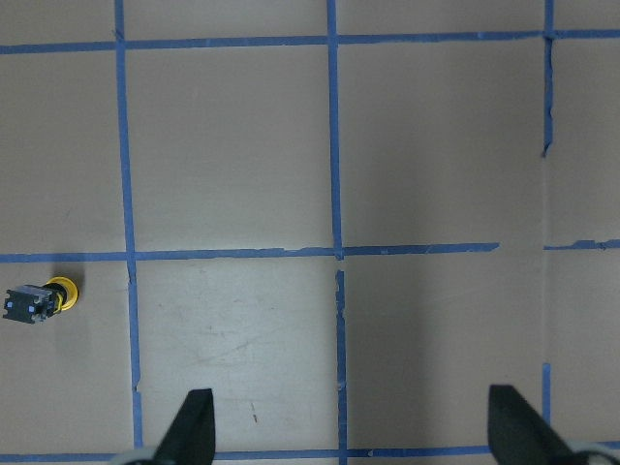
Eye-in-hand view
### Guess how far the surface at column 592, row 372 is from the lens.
530 mm.

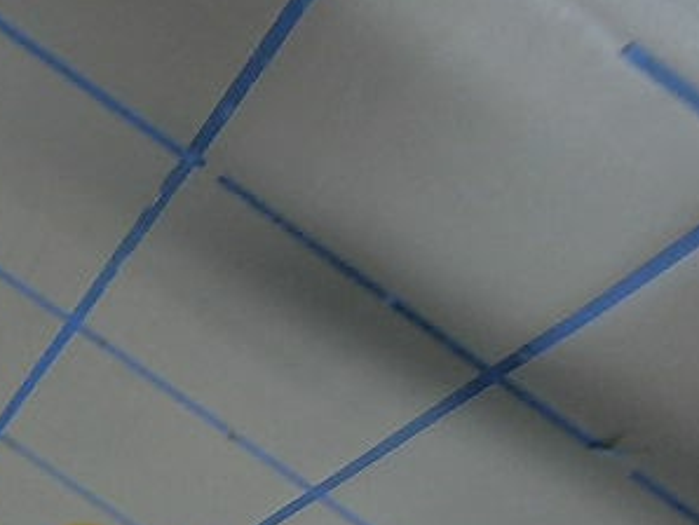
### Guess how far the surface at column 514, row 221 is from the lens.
626 mm.

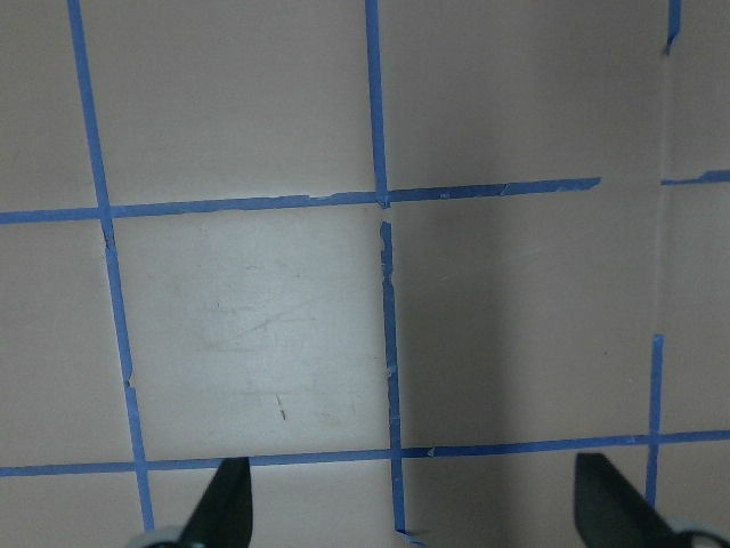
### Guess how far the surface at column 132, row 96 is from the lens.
440 mm.

